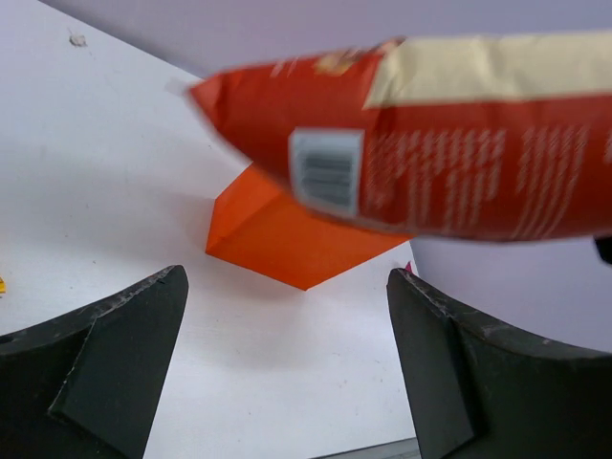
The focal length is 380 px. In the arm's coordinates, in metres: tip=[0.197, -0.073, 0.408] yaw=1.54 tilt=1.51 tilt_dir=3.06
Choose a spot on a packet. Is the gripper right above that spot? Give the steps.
Packet: pixel (466, 138)
Going straight down, the gripper lands at: (62, 410)
Gap right in the image ~ 0.044 m
Gap up in the image ~ 0.053 m
Image right, in the arm's axes = (cos(yaw), sin(yaw)) = (cos(1.54), sin(1.54)) = (0.031, 1.000)
Image up, in the arm's axes = (-sin(yaw), cos(yaw)) = (-1.000, 0.031)
Move = gap right * image right + gap up * image up = 0.044 * (0.031, 1.000) + 0.053 * (-1.000, 0.031) = (-0.052, 0.046) m
Target = tip + move = (0.197, -0.073) + (-0.052, 0.046) = (0.145, -0.027) m
Length of the move = sqrt((-0.052)**2 + 0.046**2) = 0.069 m
Lined up (within 0.02 m)? 0.069 >= 0.02, so no
